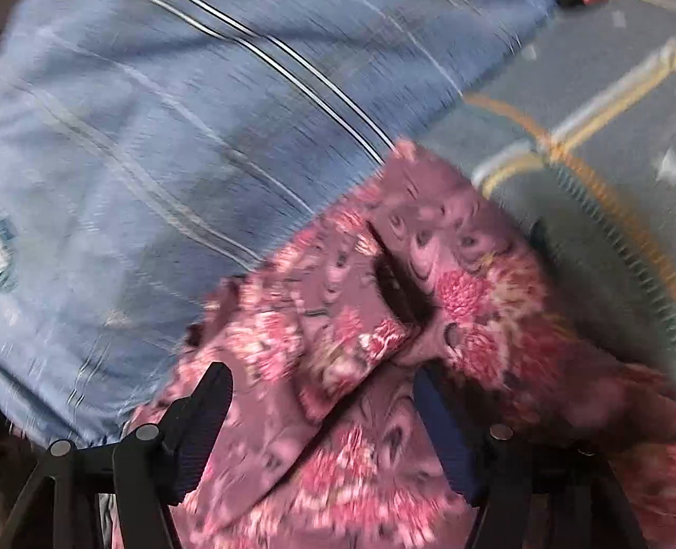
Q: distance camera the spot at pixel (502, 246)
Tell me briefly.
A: Along the camera's viewing axis, the spot at pixel (502, 246) is 95 millimetres out.
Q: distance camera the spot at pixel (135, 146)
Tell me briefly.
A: Along the camera's viewing axis, the spot at pixel (135, 146) is 203 millimetres out.
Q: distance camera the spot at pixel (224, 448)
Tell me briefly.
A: Along the camera's viewing axis, the spot at pixel (224, 448) is 164 millimetres out.
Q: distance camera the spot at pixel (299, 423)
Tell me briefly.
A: Along the camera's viewing axis, the spot at pixel (299, 423) is 131 millimetres out.
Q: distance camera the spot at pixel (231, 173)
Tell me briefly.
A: Along the camera's viewing axis, the spot at pixel (231, 173) is 230 millimetres out.
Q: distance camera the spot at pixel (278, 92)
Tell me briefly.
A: Along the camera's viewing axis, the spot at pixel (278, 92) is 198 millimetres out.
